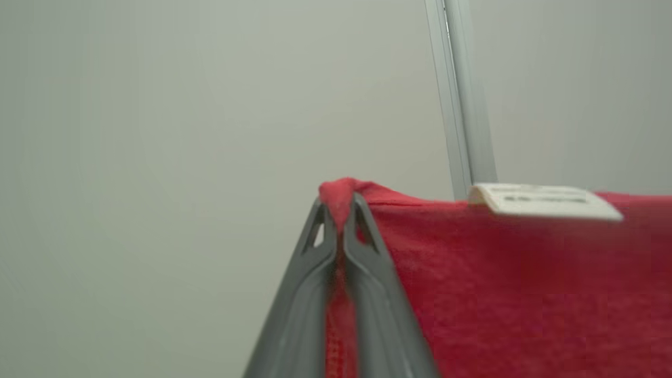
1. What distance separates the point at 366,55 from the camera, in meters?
Depth: 0.546 m.
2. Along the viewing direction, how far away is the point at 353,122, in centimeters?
That's 53.7 cm.
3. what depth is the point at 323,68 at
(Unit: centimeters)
54.1 cm from the camera.
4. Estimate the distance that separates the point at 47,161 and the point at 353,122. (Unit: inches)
approx 18.3 in
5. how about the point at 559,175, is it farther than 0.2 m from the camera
Yep
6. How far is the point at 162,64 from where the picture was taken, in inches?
The point at 162,64 sits about 20.2 in away.
